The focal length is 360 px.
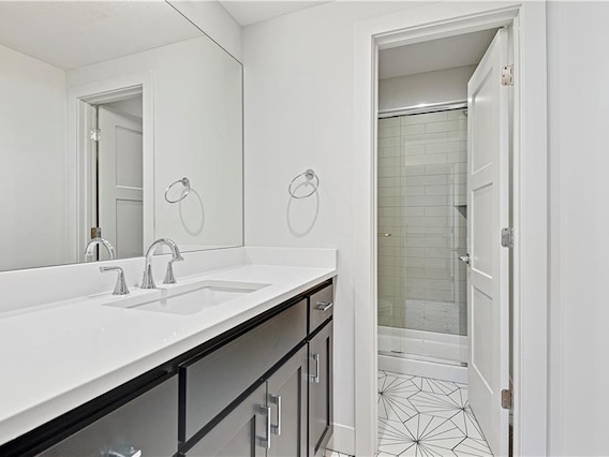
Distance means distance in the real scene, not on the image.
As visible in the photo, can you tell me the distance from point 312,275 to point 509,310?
929mm

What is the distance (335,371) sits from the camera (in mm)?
1752

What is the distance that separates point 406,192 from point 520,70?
161 cm

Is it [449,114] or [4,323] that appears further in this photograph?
[449,114]

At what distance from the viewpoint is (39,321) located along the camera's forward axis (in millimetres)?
857

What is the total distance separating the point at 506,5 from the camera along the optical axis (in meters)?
1.48

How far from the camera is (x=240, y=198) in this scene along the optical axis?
198 cm

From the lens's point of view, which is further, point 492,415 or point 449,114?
point 449,114

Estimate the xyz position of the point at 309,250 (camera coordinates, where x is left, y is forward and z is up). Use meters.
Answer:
(-0.02, 1.81, -0.11)

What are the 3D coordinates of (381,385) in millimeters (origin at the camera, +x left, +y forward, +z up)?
(-533, 2467, -1090)

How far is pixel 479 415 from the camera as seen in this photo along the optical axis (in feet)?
6.28

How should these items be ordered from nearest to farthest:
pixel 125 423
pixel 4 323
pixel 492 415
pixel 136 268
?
1. pixel 125 423
2. pixel 4 323
3. pixel 136 268
4. pixel 492 415

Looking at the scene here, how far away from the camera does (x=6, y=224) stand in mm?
996

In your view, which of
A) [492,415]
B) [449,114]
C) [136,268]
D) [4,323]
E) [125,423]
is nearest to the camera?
[125,423]

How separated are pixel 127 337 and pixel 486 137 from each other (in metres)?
1.84

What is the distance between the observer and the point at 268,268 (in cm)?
180

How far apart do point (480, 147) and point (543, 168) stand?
1.72 feet

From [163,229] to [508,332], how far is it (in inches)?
63.3

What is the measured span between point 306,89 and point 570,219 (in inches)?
51.3

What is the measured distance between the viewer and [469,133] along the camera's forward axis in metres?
2.15

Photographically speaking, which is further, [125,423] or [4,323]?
[4,323]

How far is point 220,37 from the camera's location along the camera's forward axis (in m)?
1.86

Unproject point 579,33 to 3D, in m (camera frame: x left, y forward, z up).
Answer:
(-0.97, 1.26, 0.69)
